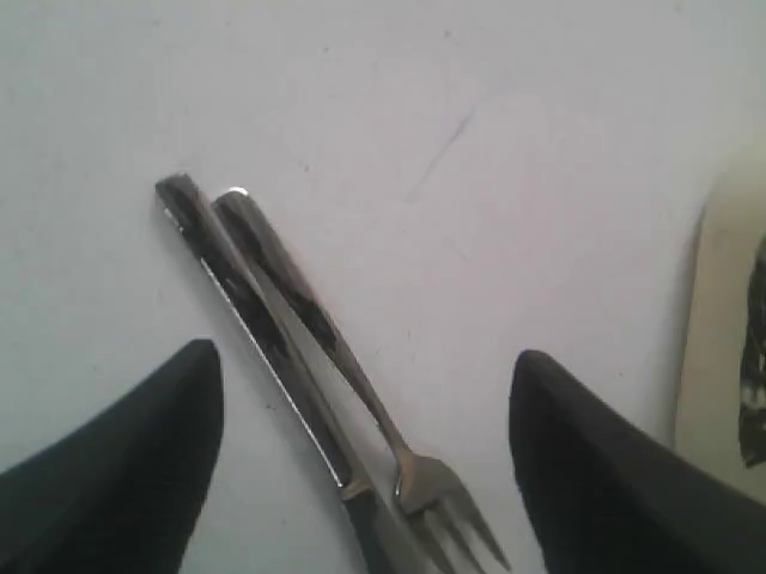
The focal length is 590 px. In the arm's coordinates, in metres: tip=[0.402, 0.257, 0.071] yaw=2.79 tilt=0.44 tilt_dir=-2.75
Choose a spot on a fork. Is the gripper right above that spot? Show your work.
Fork: pixel (358, 382)
Going straight down, the gripper lands at: (311, 355)
Error right in the image ≈ 0.016 m
Error up in the image ≈ -0.010 m
Image right, in the arm's axes = (cos(yaw), sin(yaw)) = (cos(2.79), sin(2.79)) = (-0.939, 0.344)
Image up, in the arm's axes = (-sin(yaw), cos(yaw)) = (-0.344, -0.939)
Move = error right × image right + error up × image up = 0.016 × (-0.939, 0.344) + (-0.010) × (-0.344, -0.939) = (-0.012, 0.015) m
New position = tip + move = (0.402, 0.257) + (-0.012, 0.015) = (0.390, 0.272) m
Length of the move = √((-0.012)² + 0.015²) = 0.019 m
Lined up (within 0.02 m)? 0.019 < 0.02, so yes
